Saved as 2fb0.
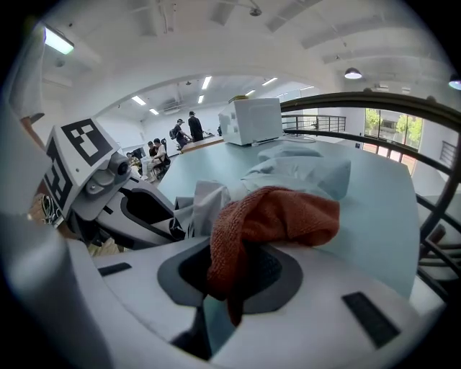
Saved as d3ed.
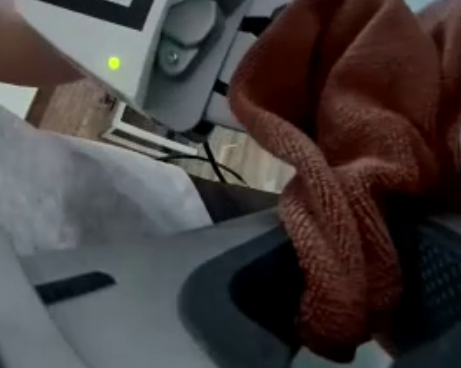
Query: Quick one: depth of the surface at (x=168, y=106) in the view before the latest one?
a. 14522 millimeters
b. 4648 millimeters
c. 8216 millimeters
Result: b.
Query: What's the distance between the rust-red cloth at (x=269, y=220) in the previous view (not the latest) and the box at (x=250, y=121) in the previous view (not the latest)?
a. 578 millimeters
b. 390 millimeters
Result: a.
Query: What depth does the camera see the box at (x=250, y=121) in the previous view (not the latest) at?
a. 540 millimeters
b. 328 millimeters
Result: a.
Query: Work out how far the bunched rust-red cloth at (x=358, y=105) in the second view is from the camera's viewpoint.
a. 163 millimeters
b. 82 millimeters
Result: b.
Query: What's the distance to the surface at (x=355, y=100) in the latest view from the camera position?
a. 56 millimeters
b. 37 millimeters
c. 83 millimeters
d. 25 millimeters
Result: c.
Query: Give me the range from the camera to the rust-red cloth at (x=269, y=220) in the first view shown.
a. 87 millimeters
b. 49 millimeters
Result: a.
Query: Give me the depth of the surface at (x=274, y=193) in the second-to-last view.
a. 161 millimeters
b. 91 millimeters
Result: b.
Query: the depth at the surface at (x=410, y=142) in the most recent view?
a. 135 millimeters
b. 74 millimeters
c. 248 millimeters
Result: b.
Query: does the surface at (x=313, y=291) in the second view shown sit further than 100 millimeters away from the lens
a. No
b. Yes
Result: a.
